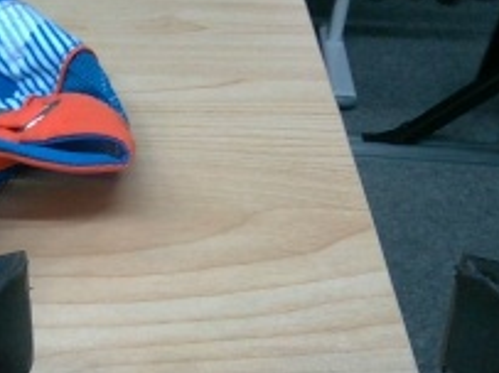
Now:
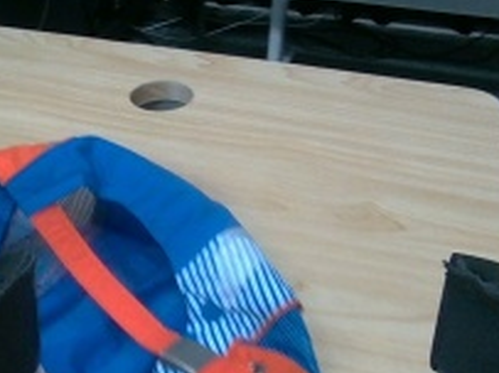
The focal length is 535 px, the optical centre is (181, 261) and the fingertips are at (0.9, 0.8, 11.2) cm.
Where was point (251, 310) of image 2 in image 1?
[42, 67]
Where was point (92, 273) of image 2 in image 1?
out of view
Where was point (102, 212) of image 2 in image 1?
out of view
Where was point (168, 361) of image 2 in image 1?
out of view
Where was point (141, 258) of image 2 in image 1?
out of view
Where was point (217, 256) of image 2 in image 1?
out of view
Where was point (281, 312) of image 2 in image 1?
[71, 55]
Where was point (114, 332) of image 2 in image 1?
out of view
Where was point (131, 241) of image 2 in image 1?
out of view
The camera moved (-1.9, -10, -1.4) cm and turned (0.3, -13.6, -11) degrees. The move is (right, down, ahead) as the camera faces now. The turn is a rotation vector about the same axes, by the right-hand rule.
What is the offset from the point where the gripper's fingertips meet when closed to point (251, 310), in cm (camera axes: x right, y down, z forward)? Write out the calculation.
Same point in image 1: (42, 67)
Lens distortion: small
Without the rotation = (42, 67) rotated by (-0.3, 13.6, 11) degrees = (209, 64)
Parallax in y = 64 − 310 = -246 px
Pixels from centre = 64 − 261 = -197 px
Depth = (focal length × move down − pixels from centre × move ahead) ÷ parallax = (535 × (-10) − (-197) × (-1.4)) ÷ (-246) = (-5350 − 275.8) ÷ (-246) = -5625.8 ÷ (-246) = 22.9 cm
Right of the camera = (x − centre x) × depth ÷ focal length = (251 − 181) × 22.9 ÷ 535 = 3.0 cm
Down from the camera = (y − centre y) × depth ÷ focal length = (310 − 261) × 22.9 ÷ 535 = 2.1 cm
Offset = (right, down, depth) − fingertips = (3.0, 2.1, 22.9) − (0.9, 0.8, 11.2) = (2.1, 1.3, 11.7) cm
If I closed now, would that point be between the fingertips? no
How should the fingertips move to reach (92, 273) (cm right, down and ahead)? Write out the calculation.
Same point in image 1: out of view, so can't triangulate
Estimated depth ≈ 24.5 cm
Right of the camera = (x − centre x) × depth ÷ focal length = (92 − 181) × 24.5 ÷ 535 = -4.1 cm
Down from the camera = (y − centre y) × depth ÷ focal length = (273 − 261) × 24.5 ÷ 535 = 0.5 cm
Offset = (right, down, depth) − fingertips = (-4.1, 0.5, 24.5) − (0.9, 0.8, 11.2) = (-5.0, -0.3, 13.3) cm
If I closed now, would that point be between the fingertips? no
